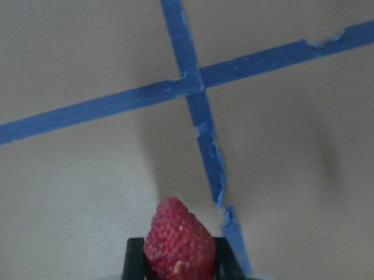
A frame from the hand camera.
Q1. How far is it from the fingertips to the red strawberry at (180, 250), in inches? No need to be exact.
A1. 1 inch

